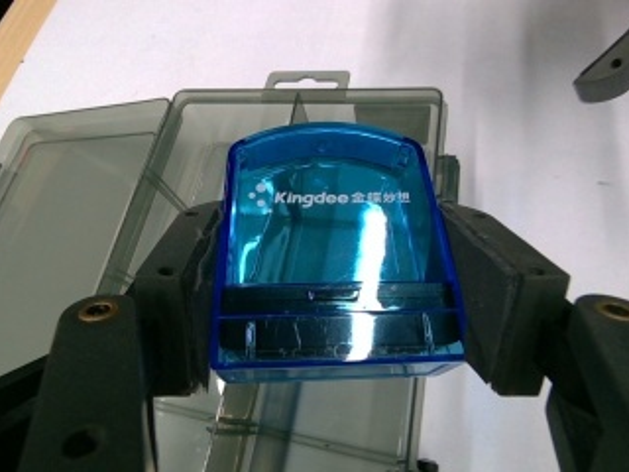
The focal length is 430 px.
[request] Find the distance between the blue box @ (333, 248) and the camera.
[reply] 9.2 centimetres.
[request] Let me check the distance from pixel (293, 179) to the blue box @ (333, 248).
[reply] 1.8 centimetres.
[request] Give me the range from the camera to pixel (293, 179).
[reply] 9.7 centimetres.
